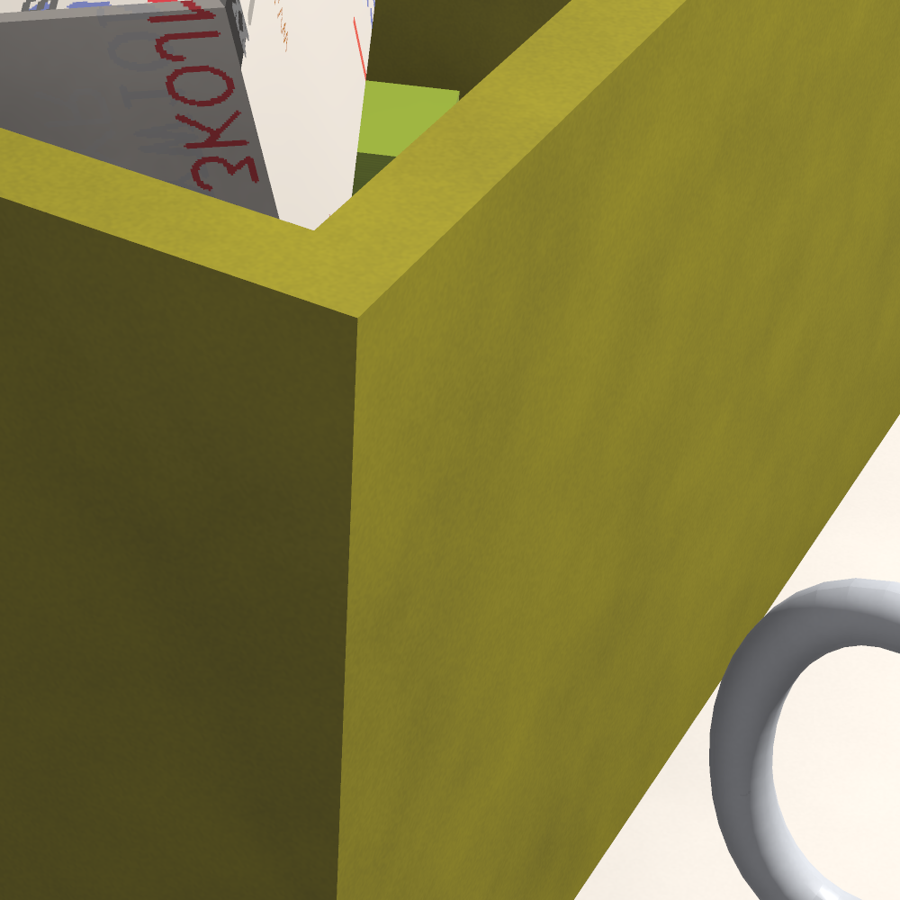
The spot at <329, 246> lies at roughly 11.4 inches from the camera.
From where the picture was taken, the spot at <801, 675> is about 19.4 inches away.
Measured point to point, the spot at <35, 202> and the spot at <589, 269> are 3.2 inches apart.
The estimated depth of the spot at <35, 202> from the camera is 11.6 inches.
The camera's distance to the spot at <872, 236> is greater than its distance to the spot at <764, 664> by 4.2 inches.
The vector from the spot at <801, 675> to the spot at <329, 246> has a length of 9.0 inches.
